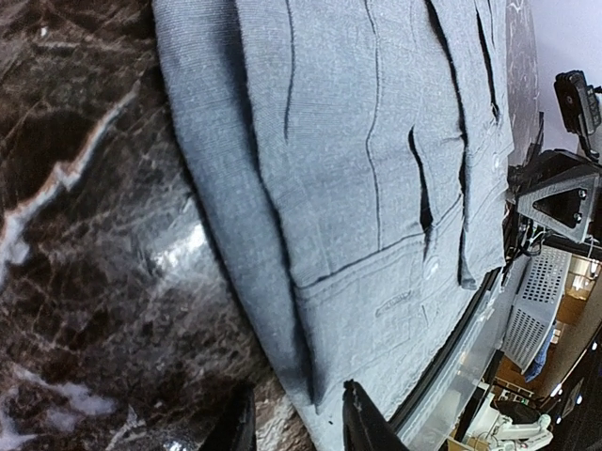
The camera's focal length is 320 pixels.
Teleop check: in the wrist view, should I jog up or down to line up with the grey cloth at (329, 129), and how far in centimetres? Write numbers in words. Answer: Up: eight centimetres.
